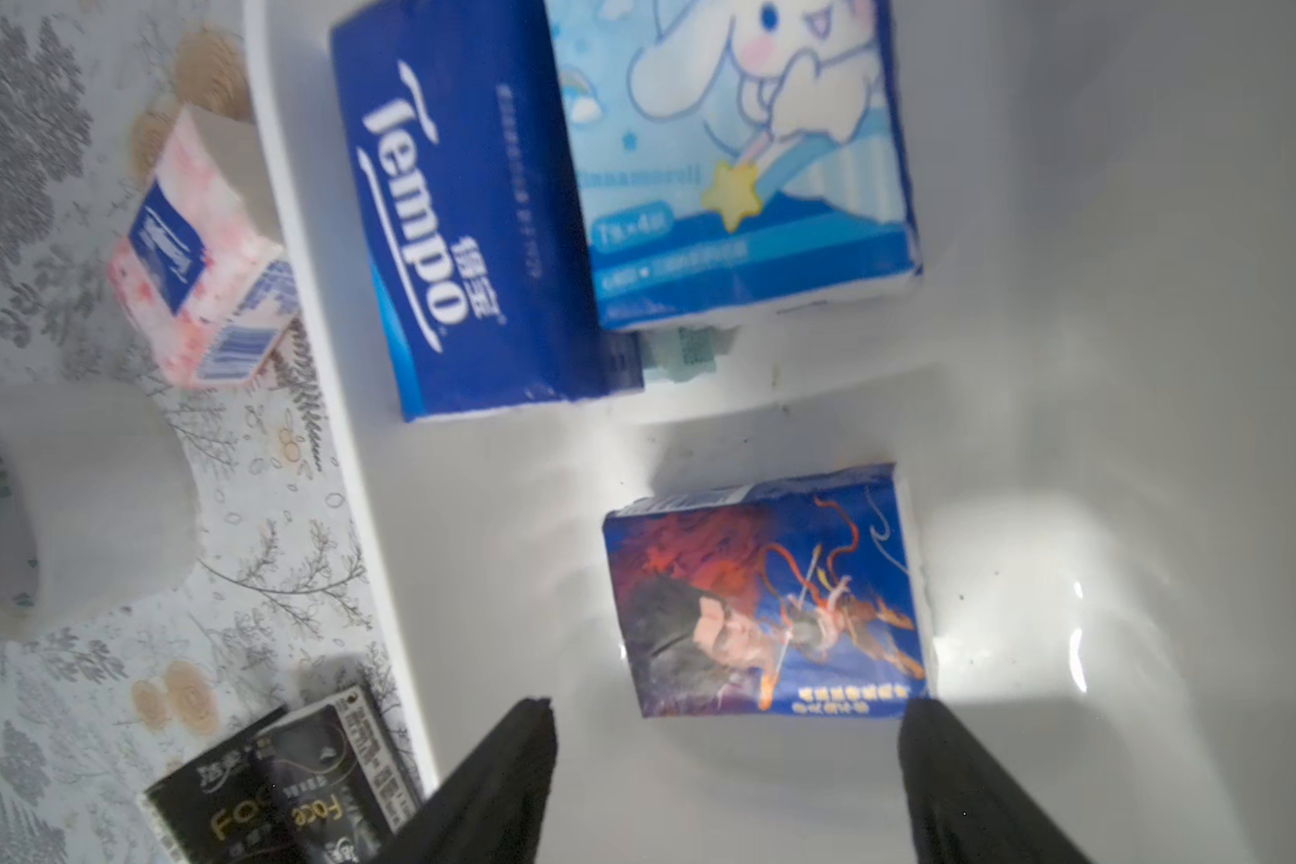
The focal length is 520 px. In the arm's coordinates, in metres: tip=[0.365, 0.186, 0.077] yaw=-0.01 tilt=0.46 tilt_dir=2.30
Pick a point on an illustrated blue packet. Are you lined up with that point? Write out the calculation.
Illustrated blue packet: pixel (726, 68)
Spot straight below the gripper: (765, 652)
Gap right in the image: about 0.002 m
Gap up in the image: about 0.100 m
Image right, in the arm's axes = (cos(yaw), sin(yaw)) = (cos(-0.01), sin(-0.01)) = (1.000, -0.010)
Image up, in the arm's axes = (-sin(yaw), cos(yaw)) = (0.010, 1.000)
Move = gap right * image right + gap up * image up = 0.002 * (1.000, -0.010) + 0.100 * (0.010, 1.000) = (0.003, 0.100) m
Target = tip + move = (0.365, 0.186) + (0.003, 0.100) = (0.368, 0.286) m
Length of the move = sqrt(0.003^2 + 0.100^2) = 0.100 m
Lined up (within 0.02 m)? 0.100 >= 0.02, so no
